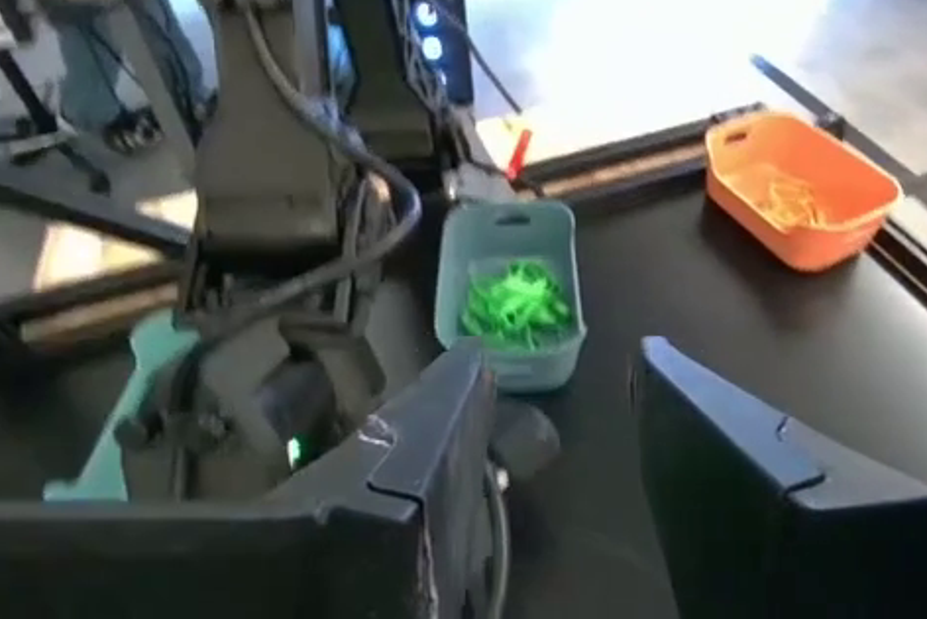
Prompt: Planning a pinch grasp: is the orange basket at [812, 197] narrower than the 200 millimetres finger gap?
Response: Yes.

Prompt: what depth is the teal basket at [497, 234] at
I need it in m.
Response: About 0.544 metres.

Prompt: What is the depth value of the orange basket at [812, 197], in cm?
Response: Close to 57.3 centimetres.

